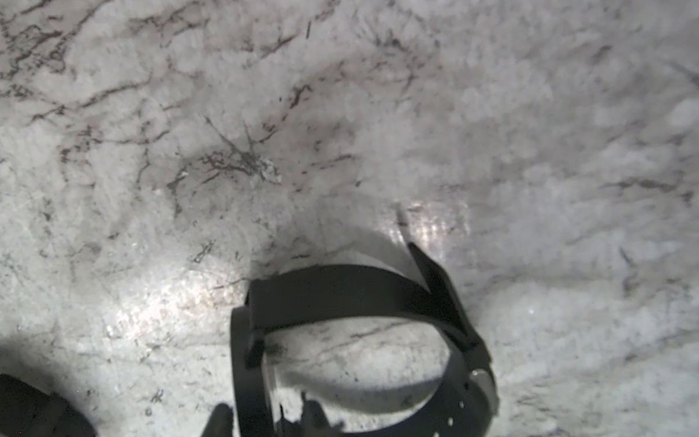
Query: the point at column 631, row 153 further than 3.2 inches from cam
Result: yes
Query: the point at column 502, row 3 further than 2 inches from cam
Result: yes
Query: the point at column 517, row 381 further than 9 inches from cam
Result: no
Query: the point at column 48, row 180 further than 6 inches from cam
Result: no
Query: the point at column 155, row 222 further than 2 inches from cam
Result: yes
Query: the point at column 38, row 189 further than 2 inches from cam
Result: yes
